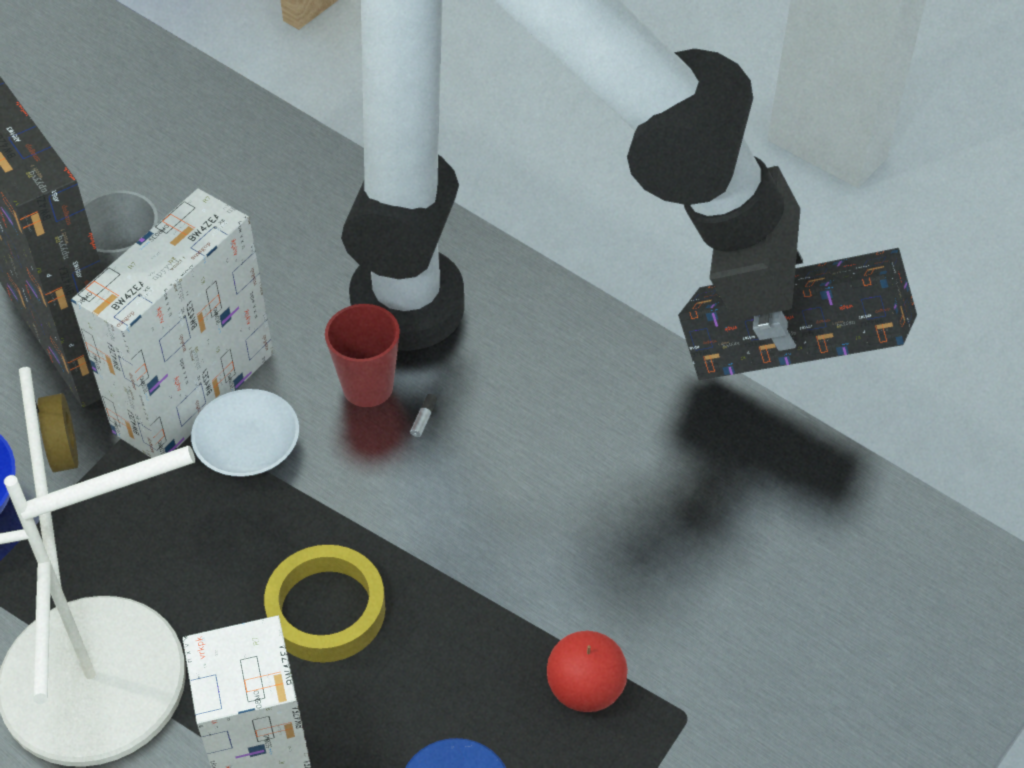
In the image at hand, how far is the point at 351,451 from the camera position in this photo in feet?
5.059

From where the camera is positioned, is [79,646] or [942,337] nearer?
[79,646]

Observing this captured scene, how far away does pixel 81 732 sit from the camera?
4.450 ft

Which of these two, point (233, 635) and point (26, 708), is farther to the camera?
point (26, 708)

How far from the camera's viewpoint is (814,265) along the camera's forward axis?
151.4 centimetres

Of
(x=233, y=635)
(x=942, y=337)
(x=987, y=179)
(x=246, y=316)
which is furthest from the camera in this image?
(x=987, y=179)

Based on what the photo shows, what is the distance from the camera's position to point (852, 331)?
1.456 meters

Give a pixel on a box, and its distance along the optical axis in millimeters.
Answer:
(246, 697), 1179 millimeters

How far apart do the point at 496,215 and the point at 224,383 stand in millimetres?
1083

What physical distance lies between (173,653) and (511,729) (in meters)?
0.286

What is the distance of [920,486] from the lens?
4.985 feet

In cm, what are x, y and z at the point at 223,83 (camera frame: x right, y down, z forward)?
(-31.2, -32.5, 184.0)

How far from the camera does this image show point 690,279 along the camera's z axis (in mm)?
2506

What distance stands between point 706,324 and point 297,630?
445 mm

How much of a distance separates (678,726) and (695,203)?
421 mm

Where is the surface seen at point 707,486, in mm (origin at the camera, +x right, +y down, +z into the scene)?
(175, 92, 1519)

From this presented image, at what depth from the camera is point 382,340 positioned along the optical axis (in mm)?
1565

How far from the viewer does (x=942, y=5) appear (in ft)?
9.459
